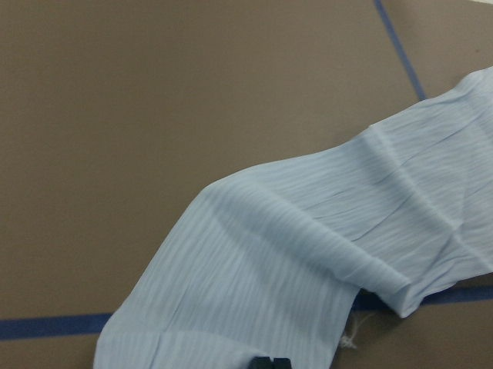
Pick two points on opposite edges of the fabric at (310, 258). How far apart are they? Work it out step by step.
Real span ~ 12.6 cm
Edges: (270, 163), (342, 331)
Apparent span = sqrt((342 - 270)**2 + (331 - 163)**2) = 183 px
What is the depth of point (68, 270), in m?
0.20
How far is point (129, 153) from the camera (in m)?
0.25
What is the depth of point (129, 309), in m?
0.20
